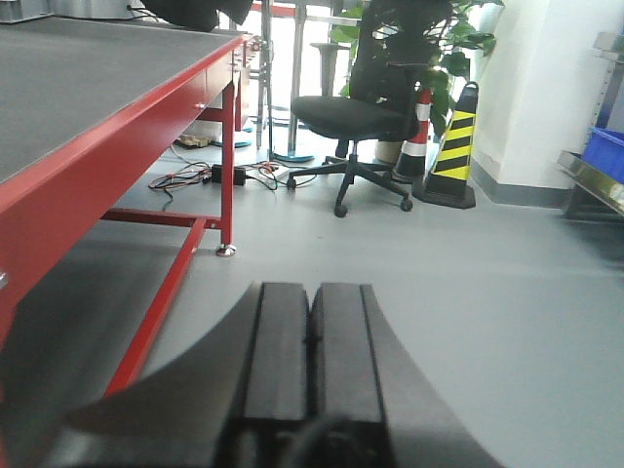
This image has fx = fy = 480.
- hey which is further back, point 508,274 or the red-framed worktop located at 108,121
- point 508,274
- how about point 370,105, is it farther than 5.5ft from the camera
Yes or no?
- yes
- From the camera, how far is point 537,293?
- roughly 6ft
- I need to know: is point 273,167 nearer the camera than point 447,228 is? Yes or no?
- no
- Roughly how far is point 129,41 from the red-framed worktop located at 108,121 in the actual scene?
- roughly 3ft
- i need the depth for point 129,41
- roughly 5ft
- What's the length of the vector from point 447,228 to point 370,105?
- roughly 2ft
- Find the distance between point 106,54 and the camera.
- roughly 3ft
